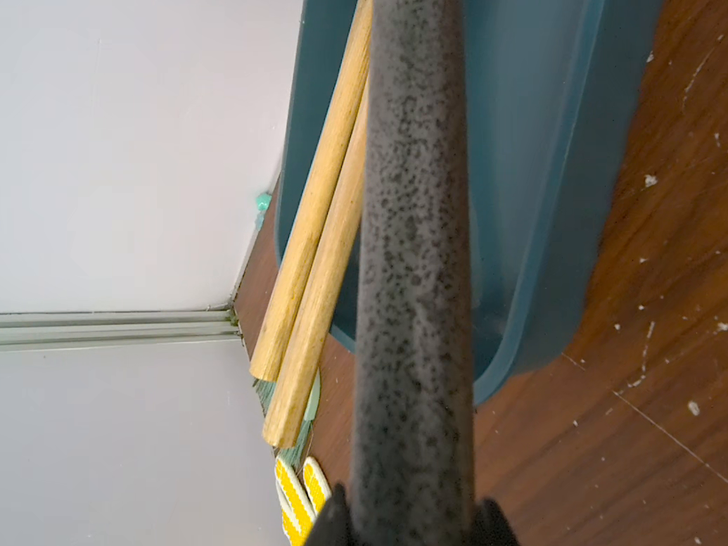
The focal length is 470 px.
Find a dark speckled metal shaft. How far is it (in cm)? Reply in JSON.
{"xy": [411, 488], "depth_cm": 6.7}
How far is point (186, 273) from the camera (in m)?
0.65
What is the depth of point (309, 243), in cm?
31.5
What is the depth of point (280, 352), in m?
0.31
